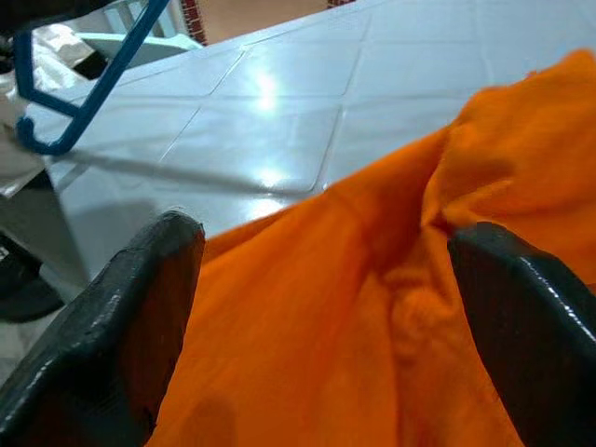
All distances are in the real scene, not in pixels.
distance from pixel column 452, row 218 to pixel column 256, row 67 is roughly 23.2 centimetres
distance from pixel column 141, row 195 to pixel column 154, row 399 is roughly 16.5 centimetres
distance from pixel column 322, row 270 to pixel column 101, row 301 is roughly 9.3 centimetres
